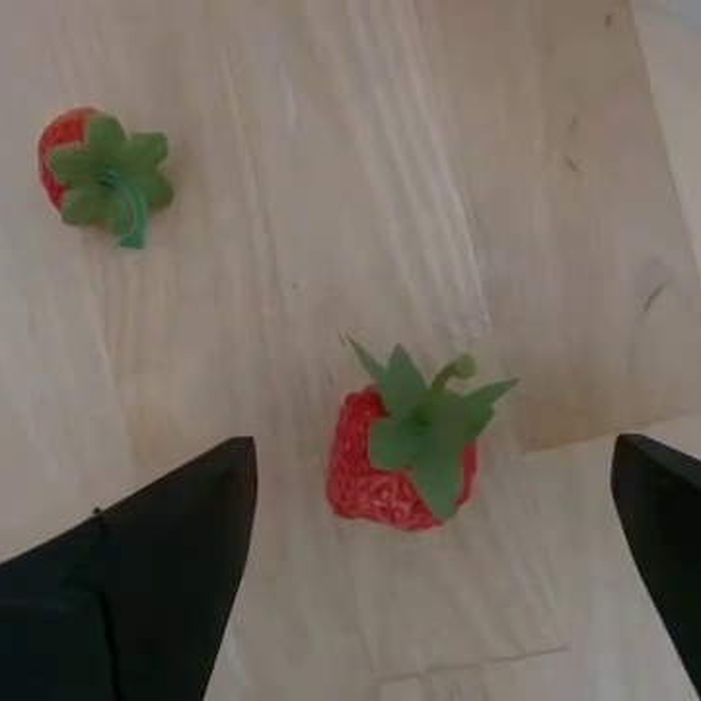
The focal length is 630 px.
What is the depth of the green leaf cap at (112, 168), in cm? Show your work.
True size ≈ 2.2 cm
Edges: (90, 222), (128, 134)
Size in the image = √((128 - 90)² + (222 - 134)²) = 96 px
Distance from the camera = focal length · true size / size in the image = 630 · 2.2 / 96 = 14.4 cm
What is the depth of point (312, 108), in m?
0.151
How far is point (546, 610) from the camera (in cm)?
14.6
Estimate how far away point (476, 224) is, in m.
0.147
